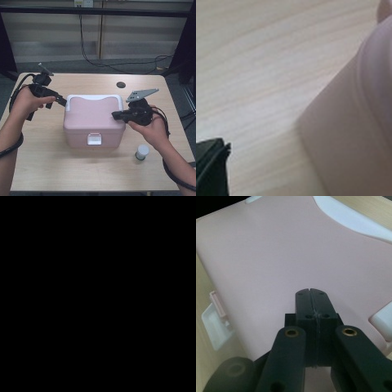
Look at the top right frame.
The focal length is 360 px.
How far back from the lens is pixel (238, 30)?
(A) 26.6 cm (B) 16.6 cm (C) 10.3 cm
A
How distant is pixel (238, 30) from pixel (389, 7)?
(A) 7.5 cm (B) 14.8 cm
B
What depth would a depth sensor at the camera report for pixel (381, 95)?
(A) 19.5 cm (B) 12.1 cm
B
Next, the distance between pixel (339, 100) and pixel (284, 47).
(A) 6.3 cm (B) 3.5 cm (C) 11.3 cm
C
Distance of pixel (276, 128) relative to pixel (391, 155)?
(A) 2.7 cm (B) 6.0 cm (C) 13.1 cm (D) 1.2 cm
C
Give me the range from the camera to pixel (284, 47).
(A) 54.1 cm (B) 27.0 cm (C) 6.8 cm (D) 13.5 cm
B
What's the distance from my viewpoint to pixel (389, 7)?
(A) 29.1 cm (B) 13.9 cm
B
